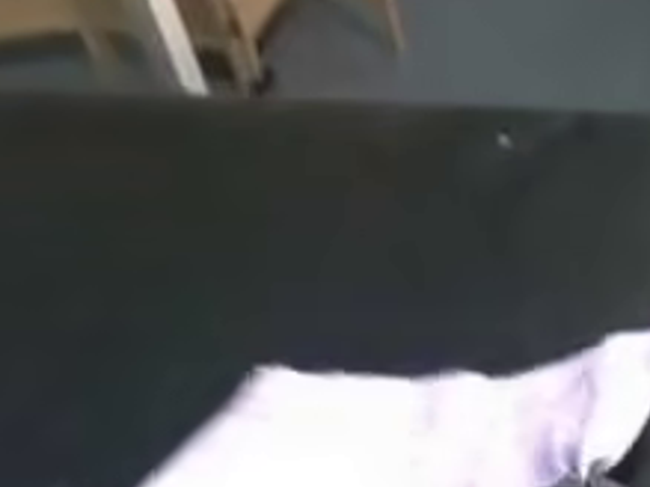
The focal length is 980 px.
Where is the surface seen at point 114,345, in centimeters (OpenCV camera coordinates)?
(-8.6, 4.4, 43.9)

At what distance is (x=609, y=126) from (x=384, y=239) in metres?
0.124

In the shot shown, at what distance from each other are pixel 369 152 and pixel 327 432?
0.635 ft

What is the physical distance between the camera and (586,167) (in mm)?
439

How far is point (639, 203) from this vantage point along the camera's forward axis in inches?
16.03

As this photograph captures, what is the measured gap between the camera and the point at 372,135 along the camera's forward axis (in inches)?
20.44

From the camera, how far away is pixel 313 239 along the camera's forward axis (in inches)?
18.09

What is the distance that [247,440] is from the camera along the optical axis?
357 mm

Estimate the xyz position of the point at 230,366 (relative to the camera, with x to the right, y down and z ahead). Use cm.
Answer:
(-3.6, 4.9, 40.5)

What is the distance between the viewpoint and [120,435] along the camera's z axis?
0.393m

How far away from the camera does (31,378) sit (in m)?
0.438

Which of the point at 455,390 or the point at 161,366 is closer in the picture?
the point at 455,390

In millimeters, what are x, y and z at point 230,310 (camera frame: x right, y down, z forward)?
(-38, 29, 434)

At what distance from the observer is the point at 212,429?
37.0 centimetres

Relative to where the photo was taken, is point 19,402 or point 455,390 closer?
point 455,390

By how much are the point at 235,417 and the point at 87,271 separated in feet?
0.498

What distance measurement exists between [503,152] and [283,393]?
6.78 inches

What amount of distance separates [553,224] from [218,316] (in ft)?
0.486

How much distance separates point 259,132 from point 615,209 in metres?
0.221

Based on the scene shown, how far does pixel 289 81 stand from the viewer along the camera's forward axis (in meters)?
2.523
